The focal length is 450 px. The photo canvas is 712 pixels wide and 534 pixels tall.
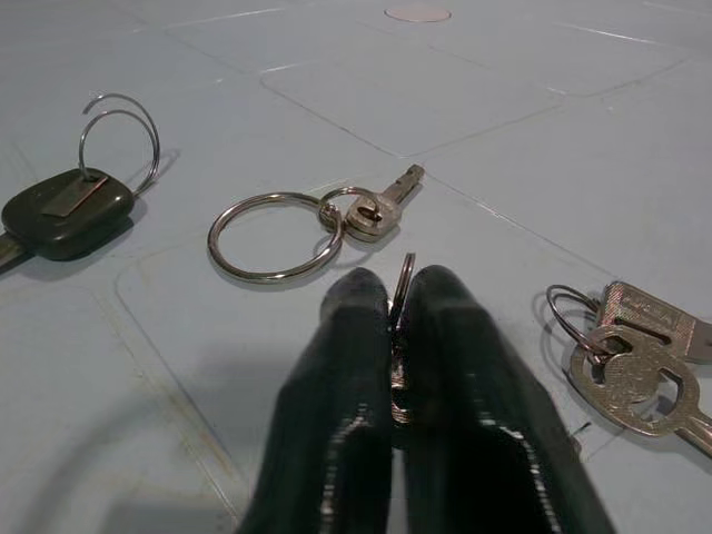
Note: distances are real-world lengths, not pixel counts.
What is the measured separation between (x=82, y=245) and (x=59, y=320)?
0.085ft

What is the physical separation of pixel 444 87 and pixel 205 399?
20.1 centimetres

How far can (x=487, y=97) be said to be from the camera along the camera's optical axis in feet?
0.77

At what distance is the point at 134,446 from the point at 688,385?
12.9cm

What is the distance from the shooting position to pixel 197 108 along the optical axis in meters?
0.22

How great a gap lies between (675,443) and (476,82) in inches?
7.91

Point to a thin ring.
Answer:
[403, 282]

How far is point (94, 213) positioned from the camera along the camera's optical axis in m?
0.14

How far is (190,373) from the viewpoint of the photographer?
11.4 centimetres

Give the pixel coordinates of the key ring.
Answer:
[273, 234]

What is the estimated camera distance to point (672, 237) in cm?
15.4

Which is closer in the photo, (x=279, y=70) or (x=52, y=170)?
(x=52, y=170)

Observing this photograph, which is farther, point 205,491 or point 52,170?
point 52,170

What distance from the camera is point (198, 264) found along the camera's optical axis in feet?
0.46

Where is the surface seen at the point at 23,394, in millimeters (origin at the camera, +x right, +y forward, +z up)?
(-80, 109, -32)

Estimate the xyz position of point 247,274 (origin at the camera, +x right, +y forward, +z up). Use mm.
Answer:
(-32, 135, -4)

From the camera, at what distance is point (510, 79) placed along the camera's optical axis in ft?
0.82

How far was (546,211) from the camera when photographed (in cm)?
16.3

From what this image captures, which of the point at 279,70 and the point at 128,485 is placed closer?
the point at 128,485
